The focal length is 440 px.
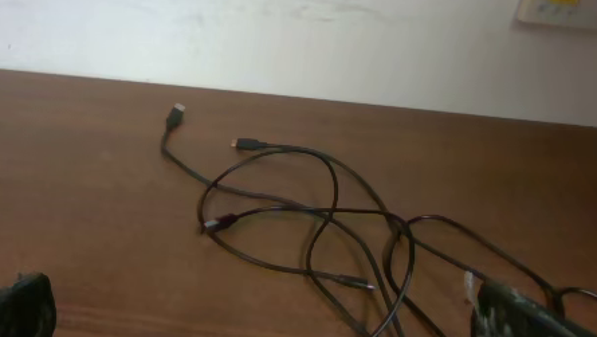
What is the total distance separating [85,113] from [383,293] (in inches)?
15.55

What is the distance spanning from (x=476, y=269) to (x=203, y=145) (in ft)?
0.959

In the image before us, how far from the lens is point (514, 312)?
8.4 cm

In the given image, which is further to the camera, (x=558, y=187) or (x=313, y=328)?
(x=558, y=187)

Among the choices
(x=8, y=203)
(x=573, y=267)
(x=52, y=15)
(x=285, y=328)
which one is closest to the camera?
(x=285, y=328)

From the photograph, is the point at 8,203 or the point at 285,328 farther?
the point at 8,203

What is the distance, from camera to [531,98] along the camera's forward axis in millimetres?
638

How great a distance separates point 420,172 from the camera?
1.607ft

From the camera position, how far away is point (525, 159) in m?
0.552

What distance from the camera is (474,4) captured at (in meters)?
0.564

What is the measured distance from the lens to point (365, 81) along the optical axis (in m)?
0.616

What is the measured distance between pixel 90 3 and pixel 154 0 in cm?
8.7

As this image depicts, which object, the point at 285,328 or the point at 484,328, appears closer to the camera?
the point at 484,328

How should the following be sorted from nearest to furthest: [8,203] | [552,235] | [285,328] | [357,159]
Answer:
[285,328], [8,203], [552,235], [357,159]

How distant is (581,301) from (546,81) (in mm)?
372

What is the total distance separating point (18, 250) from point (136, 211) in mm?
92

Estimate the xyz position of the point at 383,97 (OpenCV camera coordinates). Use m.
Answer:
(0.120, -0.103, 0.631)

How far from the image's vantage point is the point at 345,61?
1.965 feet

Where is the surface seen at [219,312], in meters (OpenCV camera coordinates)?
(-0.054, 0.097, 0.298)

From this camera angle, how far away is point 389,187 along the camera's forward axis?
0.458m

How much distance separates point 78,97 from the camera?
540 mm

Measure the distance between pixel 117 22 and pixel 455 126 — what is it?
0.481 m

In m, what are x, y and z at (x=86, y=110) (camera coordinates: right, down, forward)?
(-0.260, -0.070, 0.511)
